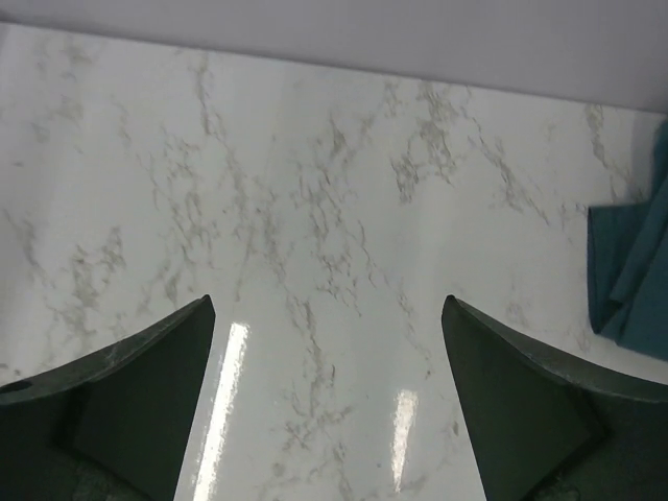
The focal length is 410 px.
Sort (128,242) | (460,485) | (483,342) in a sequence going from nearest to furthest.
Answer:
(483,342) < (460,485) < (128,242)

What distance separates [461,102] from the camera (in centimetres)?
42.7

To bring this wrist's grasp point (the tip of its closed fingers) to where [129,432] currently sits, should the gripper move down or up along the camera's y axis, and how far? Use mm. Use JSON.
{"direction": "down", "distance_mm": 19}

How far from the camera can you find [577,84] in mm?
390

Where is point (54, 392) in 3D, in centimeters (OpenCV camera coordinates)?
(-4.8, 2.4, 6.9)

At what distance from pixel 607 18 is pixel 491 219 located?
18.4 centimetres

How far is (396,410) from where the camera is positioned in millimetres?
391

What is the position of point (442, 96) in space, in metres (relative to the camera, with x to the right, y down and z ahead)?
(0.116, -0.164, 0.430)

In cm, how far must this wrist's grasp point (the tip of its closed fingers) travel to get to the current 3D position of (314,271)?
26.9

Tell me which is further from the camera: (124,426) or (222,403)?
(222,403)

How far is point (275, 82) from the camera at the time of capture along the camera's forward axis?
45.1 centimetres

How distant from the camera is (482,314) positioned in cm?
12.6

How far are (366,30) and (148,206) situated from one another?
290 millimetres

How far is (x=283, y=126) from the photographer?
443 millimetres

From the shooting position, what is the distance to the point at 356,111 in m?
0.437

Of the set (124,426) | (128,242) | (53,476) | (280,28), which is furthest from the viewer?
(128,242)

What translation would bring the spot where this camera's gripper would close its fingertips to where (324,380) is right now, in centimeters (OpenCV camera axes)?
(-0.6, 10.6, 25.2)

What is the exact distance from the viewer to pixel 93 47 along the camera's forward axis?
482 mm

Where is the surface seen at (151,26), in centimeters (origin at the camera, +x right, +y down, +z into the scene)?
(-20.1, -25.1, 45.0)

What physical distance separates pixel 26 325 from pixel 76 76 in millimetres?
292

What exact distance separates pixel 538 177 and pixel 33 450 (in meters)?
0.442

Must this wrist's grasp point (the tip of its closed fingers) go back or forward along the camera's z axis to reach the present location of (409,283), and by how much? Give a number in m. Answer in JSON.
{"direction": "forward", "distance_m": 0.257}

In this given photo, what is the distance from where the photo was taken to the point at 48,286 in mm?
444

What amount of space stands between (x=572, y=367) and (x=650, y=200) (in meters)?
0.378

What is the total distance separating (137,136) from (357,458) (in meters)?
0.416

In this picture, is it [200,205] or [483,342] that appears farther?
[200,205]

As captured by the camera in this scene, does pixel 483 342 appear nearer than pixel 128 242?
Yes
